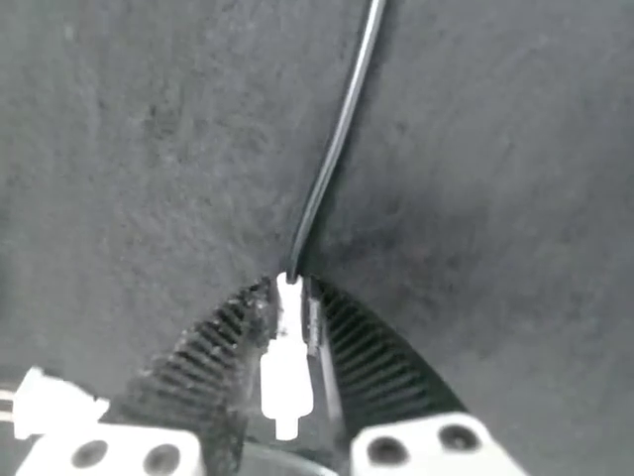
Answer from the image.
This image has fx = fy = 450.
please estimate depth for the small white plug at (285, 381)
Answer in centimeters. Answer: 12.4 cm.
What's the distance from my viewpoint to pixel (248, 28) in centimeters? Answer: 9.1 cm.
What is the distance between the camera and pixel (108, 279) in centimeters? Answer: 13.2 cm.
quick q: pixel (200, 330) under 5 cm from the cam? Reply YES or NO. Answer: NO.
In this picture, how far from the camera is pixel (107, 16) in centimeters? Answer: 9.2 cm.
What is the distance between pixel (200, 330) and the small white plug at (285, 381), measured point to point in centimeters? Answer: 3.2 cm.
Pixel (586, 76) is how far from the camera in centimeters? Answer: 9.2 cm.
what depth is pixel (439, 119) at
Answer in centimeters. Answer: 9.9 cm.
